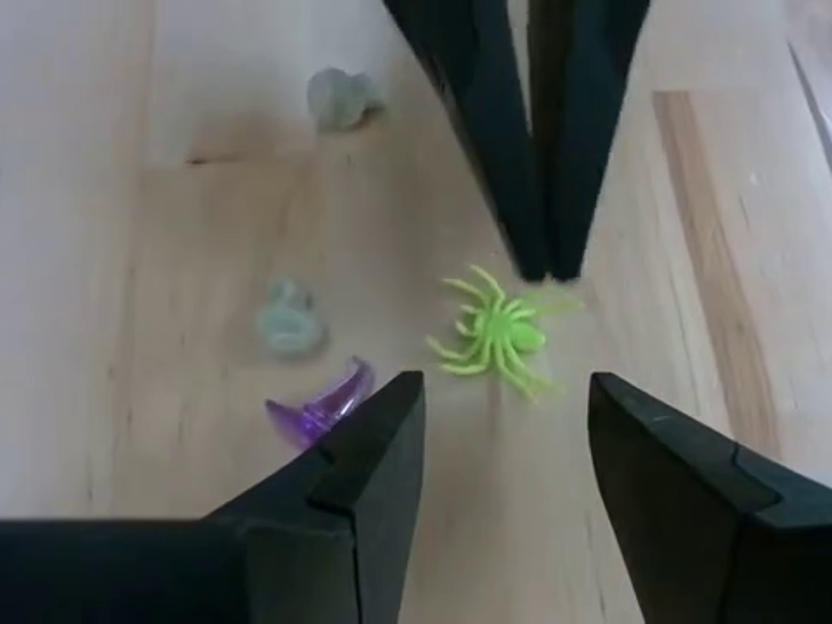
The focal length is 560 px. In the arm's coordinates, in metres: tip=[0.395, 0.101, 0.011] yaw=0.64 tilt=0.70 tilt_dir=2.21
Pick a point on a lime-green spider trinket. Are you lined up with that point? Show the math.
Lime-green spider trinket: pixel (496, 338)
Going straight down, the gripper lands at: (515, 416)
Offset right in the picture ≈ -0.003 m
Offset up in the picture ≈ 0.017 m
Picture right, in the arm's axes = (cos(yaw), sin(yaw)) = (cos(0.64), sin(0.64)) = (0.802, 0.597)
Picture up, in the arm's axes = (-sin(yaw), cos(yaw)) = (-0.597, 0.802)
Move = offset right × picture right + offset up × picture up = -0.003 × (0.802, 0.597) + 0.017 × (-0.597, 0.802) = (-0.013, 0.012) m
New position = tip + move = (0.395, 0.101) + (-0.013, 0.012) = (0.382, 0.113) m
Distance to move = √((-0.013)² + 0.012²) = 0.018 m
Lined up (within 0.02 m)? 0.018 < 0.02, so yes
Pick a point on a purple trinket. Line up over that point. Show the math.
Purple trinket: pixel (323, 411)
Going straight down, the gripper lands at: (515, 416)
Offset right in the picture ≈ -0.041 m
Offset up in the picture ≈ 0.000 m
Picture right, in the arm's axes = (cos(yaw), sin(yaw)) = (cos(0.64), sin(0.64)) = (0.802, 0.597)
Picture up, in the arm's axes = (-sin(yaw), cos(yaw)) = (-0.597, 0.802)
Move = offset right × picture right + offset up × picture up = -0.041 × (0.802, 0.597) + 0.000 × (-0.597, 0.802) = (-0.033, -0.024) m
New position = tip + move = (0.395, 0.101) + (-0.033, -0.024) = (0.362, 0.077) m
Distance to move = √((-0.033)² + (-0.024)²) = 0.041 m
Lined up to begin with (within 0.02 m)? 0.041 ≥ 0.02, so no
